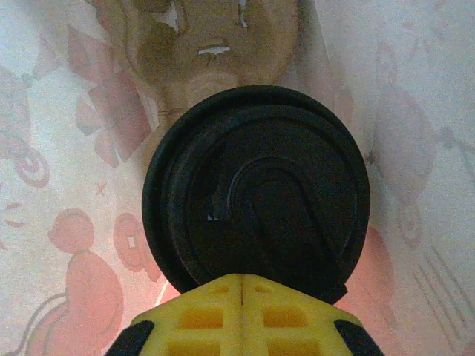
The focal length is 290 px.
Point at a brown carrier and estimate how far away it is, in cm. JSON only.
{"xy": [208, 37], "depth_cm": 18.0}
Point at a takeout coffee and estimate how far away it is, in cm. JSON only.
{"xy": [256, 189], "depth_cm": 9.3}
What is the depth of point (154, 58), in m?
0.173
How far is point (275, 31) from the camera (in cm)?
16.3
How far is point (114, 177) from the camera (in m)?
0.162
